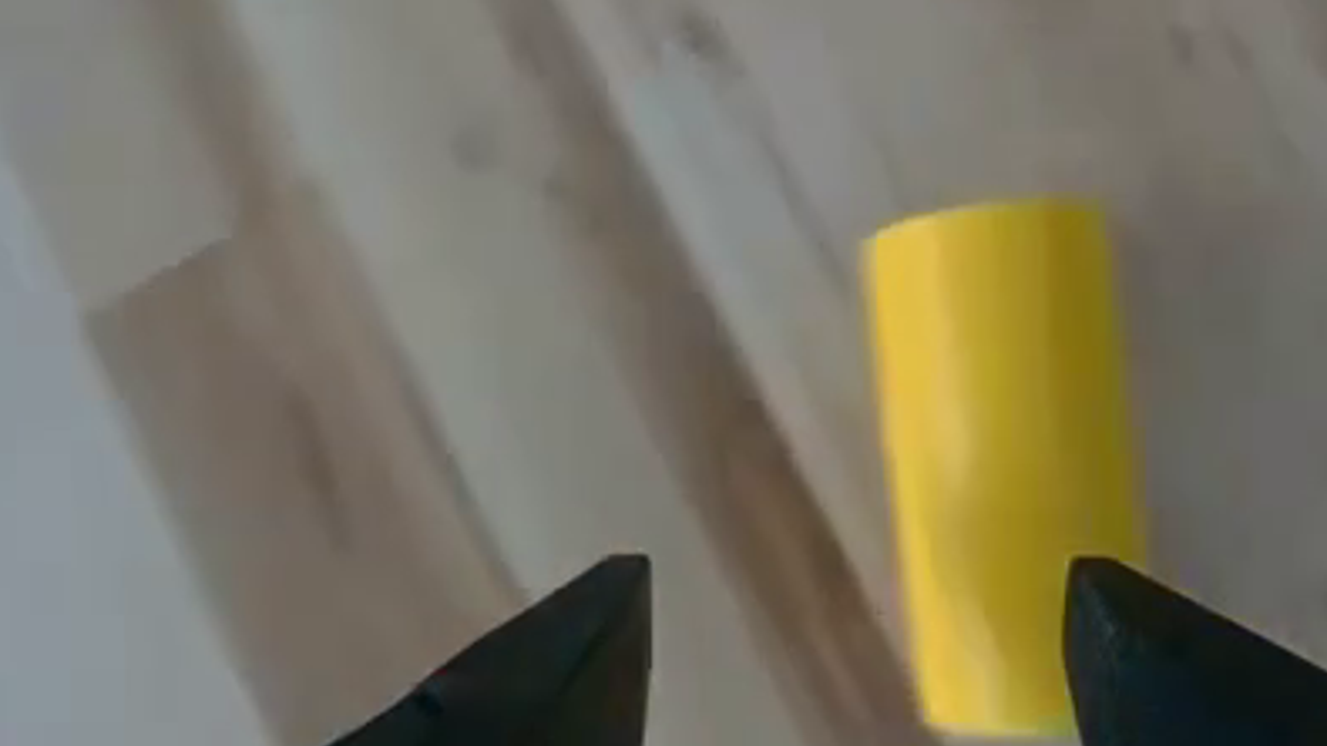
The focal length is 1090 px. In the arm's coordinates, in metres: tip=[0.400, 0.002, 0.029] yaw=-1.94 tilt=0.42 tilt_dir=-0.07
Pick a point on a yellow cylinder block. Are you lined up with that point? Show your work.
Yellow cylinder block: at (1002, 465)
Where the gripper would land: (885, 592)
Offset right in the image ≈ 0.014 m
Offset up in the image ≈ 0.015 m
Image right, in the arm's axes = (cos(yaw), sin(yaw)) = (cos(-1.94), sin(-1.94)) = (-0.361, -0.933)
Image up, in the arm's axes = (-sin(yaw), cos(yaw)) = (0.933, -0.361)
Move = offset right × image right + offset up × image up = 0.014 × (-0.361, -0.933) + 0.015 × (0.933, -0.361) = (0.009, -0.018) m
Goal = tip + move = (0.400, 0.002) + (0.009, -0.018) = (0.409, -0.016) m
Distance to move = √(0.009² + (-0.018)²) = 0.02012 m
Lined up (within 0.02 m)? 0.02012 ≥ 0.02, so no
